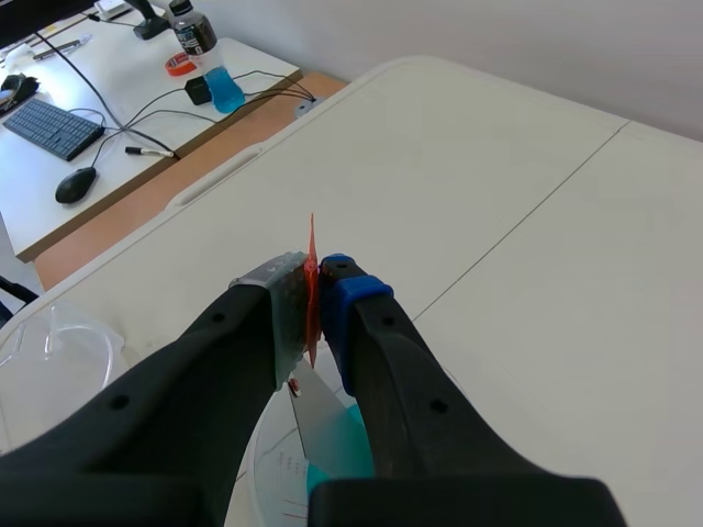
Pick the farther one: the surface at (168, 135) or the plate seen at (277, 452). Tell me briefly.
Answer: The surface at (168, 135), by depth.
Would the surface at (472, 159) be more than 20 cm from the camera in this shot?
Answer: Yes.
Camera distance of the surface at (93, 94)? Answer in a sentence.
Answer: It's roughly 114.8 cm from the lens.
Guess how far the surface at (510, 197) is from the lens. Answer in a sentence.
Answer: Its depth is about 33.7 cm.
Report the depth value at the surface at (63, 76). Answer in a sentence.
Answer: I'd estimate 128.4 cm.
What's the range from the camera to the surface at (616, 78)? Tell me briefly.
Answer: Looks like 47.6 cm.
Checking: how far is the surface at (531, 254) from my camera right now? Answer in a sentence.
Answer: It's roughly 30.2 cm from the lens.
